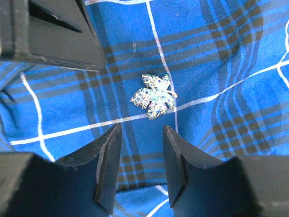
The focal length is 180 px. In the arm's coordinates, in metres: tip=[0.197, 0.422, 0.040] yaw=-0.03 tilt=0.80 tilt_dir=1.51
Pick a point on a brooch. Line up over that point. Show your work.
Brooch: pixel (154, 95)
Spot straight below the gripper: (141, 127)
Gap right in the picture ≈ 0.011 m
Gap up in the picture ≈ 0.028 m
Picture right, in the arm's axes = (cos(yaw), sin(yaw)) = (cos(-0.03), sin(-0.03)) = (1.000, -0.030)
Picture up, in the arm's axes = (-sin(yaw), cos(yaw)) = (0.030, 1.000)
Move = gap right · picture right + gap up · picture up = 0.011 · (1.000, -0.030) + 0.028 · (0.030, 1.000) = (0.012, 0.028) m
New position = tip + move = (0.197, 0.422) + (0.012, 0.028) = (0.209, 0.450) m
Length of the move = √(0.012² + 0.028²) = 0.030 m
Lined up already (within 0.02 m)? 0.030 ≥ 0.02, so no
